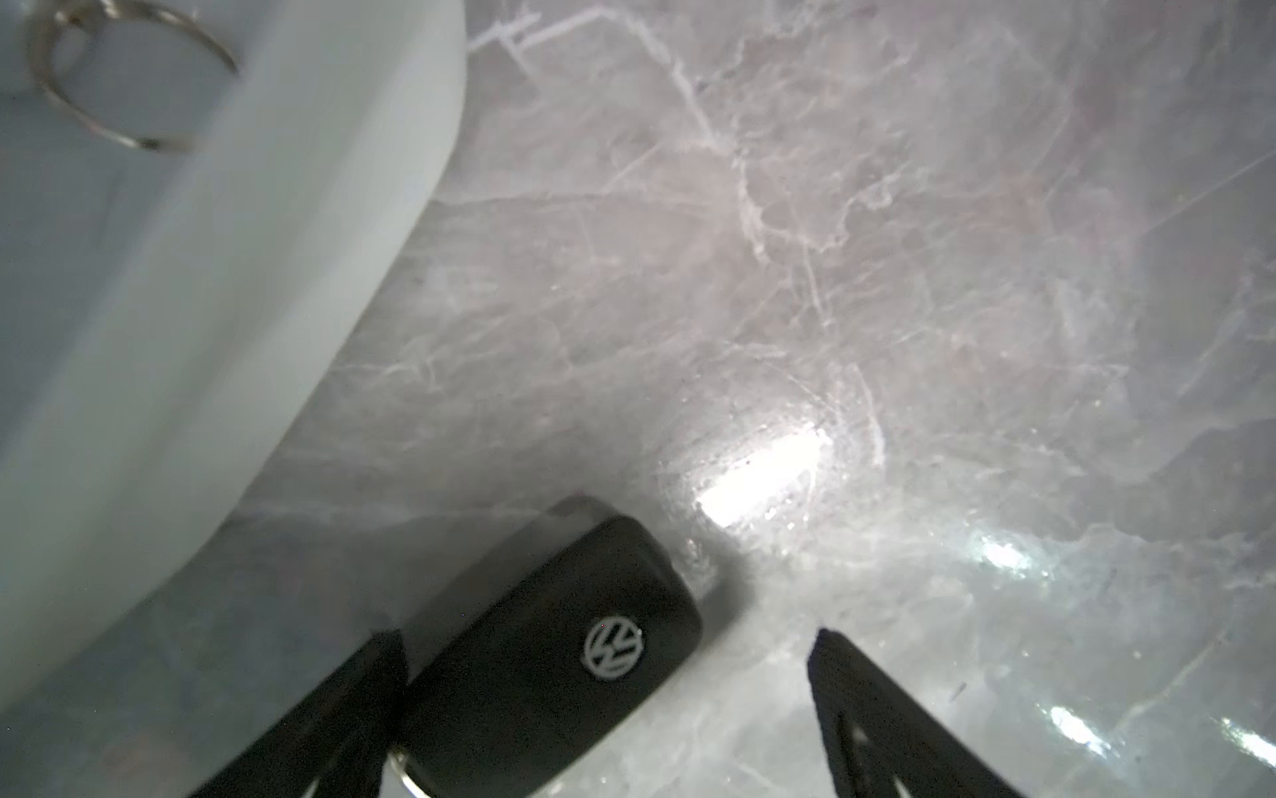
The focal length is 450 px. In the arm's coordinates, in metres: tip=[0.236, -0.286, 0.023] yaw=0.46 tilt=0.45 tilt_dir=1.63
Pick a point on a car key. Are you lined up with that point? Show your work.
Car key: at (552, 663)
Going straight down, the gripper lands at: (618, 653)
Gap right in the picture: about -0.014 m
Gap up in the picture: about 0.003 m
Picture right, in the arm's axes = (cos(yaw), sin(yaw)) = (cos(0.46), sin(0.46)) = (0.896, 0.444)
Picture up, in the arm's axes = (-sin(yaw), cos(yaw)) = (-0.444, 0.896)
Move = gap right * picture right + gap up * picture up = -0.014 * (0.896, 0.444) + 0.003 * (-0.444, 0.896) = (-0.014, -0.004) m
Goal = tip + move = (0.236, -0.286) + (-0.014, -0.004) = (0.222, -0.290) m
Distance to move = sqrt((-0.014)^2 + (-0.004)^2) = 0.015 m
Lined up (within 0.02 m)? 0.015 < 0.02, so yes
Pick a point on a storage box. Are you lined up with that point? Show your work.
Storage box: at (241, 276)
Going straight down, the gripper lands at: (618, 653)
Gap right in the picture: about -0.072 m
Gap up in the picture: about 0.074 m
Picture right, in the arm's axes = (cos(yaw), sin(yaw)) = (cos(0.46), sin(0.46)) = (0.896, 0.444)
Picture up, in the arm's axes = (-sin(yaw), cos(yaw)) = (-0.444, 0.896)
Move = gap right * picture right + gap up * picture up = -0.072 * (0.896, 0.444) + 0.074 * (-0.444, 0.896) = (-0.097, 0.034) m
Goal = tip + move = (0.236, -0.286) + (-0.097, 0.034) = (0.139, -0.252) m
Distance to move = sqrt((-0.097)^2 + 0.034^2) = 0.103 m
Lined up (within 0.02 m)? 0.103 >= 0.02, so no
